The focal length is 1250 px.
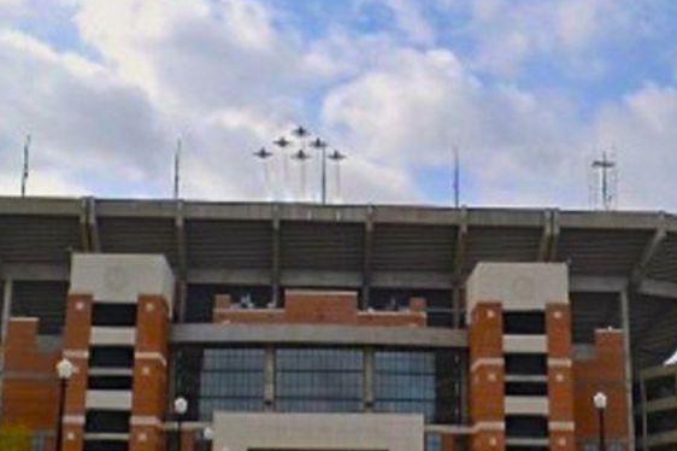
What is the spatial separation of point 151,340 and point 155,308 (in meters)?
2.20

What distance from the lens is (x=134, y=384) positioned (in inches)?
3081

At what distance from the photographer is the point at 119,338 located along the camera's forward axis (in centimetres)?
7932

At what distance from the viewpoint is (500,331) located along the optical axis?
3126 inches

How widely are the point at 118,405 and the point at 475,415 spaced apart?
22.3 m

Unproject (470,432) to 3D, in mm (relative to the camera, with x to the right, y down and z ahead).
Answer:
(8450, 13223, 79769)

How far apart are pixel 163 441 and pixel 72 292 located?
11.0m

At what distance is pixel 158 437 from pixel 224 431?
6918mm

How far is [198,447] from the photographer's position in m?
80.6

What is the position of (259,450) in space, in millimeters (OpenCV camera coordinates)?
(-4621, 13226, 73883)

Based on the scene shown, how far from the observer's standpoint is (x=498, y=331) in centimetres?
7929

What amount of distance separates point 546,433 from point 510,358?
5.18 metres

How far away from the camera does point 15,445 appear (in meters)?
62.2

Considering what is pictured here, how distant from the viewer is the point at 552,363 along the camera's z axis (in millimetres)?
78692

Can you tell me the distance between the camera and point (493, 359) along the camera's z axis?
259 ft

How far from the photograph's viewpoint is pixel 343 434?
2940 inches

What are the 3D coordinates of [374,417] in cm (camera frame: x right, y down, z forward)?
(217, 1164, 7573)
